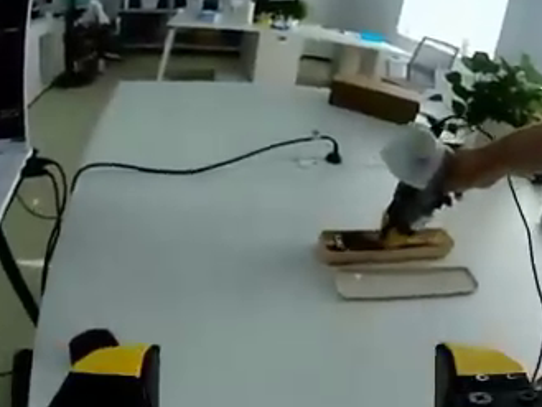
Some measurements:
What is the distance between the camera and the white round table near <224, 317>?
(A) 1178 millimeters (B) 397 millimeters (C) 684 millimeters (D) 2029 millimeters
B
Let me know whether the spot at <467, 381> is farther from the camera than 200 millimeters.
(A) Yes (B) No
B
Give the depth of the spot at <81, 68> relative to the camera.
(A) 2602 millimeters (B) 3677 millimeters (C) 5197 millimeters
B
What distance separates the case near <386, 249> from the camera?
(A) 1047 millimeters (B) 505 millimeters
B
i need the depth for the lid near <406, 282>
(A) 2140 millimeters (B) 475 millimeters (C) 1296 millimeters (D) 785 millimeters
B
